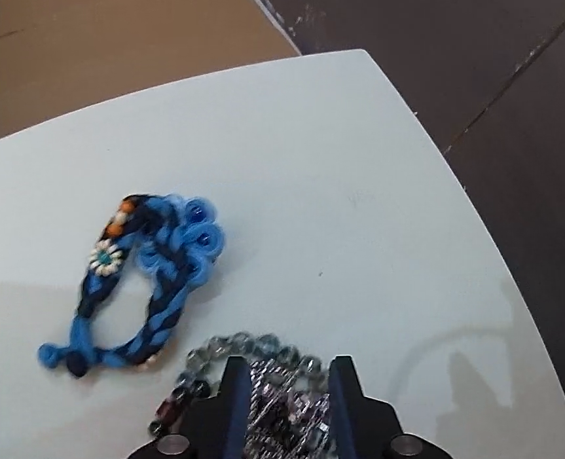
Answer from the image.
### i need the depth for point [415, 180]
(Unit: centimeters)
about 21.2 cm

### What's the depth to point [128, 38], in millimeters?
about 803 mm

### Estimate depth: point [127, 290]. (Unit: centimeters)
about 15.5 cm

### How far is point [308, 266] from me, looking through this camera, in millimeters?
about 178 mm

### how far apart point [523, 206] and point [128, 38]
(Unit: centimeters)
about 86.0 cm

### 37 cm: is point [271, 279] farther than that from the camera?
no

